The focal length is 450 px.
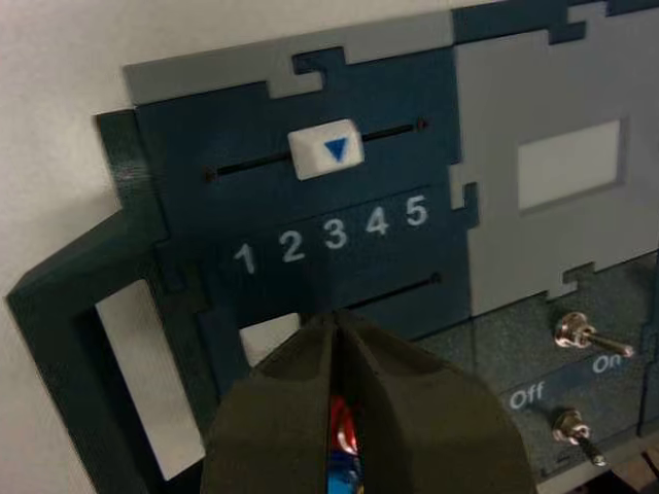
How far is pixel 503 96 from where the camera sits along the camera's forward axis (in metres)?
0.155

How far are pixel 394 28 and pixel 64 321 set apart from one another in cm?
13.0

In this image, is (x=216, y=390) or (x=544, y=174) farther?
(x=544, y=174)

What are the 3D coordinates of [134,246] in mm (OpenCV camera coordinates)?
(-56, 0, 124)

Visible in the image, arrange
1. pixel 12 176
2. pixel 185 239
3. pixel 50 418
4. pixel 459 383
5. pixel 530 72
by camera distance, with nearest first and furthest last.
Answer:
pixel 459 383
pixel 185 239
pixel 530 72
pixel 12 176
pixel 50 418

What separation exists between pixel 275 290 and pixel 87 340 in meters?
0.059

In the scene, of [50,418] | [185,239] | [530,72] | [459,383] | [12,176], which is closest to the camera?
[459,383]

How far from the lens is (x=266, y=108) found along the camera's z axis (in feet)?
0.417

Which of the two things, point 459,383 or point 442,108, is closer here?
point 459,383

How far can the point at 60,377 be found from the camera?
12.7 centimetres

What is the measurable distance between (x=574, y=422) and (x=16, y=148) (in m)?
0.277

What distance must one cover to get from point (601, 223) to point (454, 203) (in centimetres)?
7.5

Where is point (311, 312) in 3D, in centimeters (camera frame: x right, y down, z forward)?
(-0.6, 2.2, 15.1)

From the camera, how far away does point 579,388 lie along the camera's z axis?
21.4cm

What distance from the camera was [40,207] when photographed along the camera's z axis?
7.38 inches

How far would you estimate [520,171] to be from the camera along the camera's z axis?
0.167 meters

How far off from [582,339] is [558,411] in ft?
0.139

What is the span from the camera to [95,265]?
4.80 inches

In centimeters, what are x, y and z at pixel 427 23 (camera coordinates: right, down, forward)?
(3.0, -6.9, 13.8)

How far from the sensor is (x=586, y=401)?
219 mm

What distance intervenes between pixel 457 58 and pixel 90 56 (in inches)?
5.73

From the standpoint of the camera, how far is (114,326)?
0.689ft

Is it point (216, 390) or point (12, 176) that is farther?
point (12, 176)
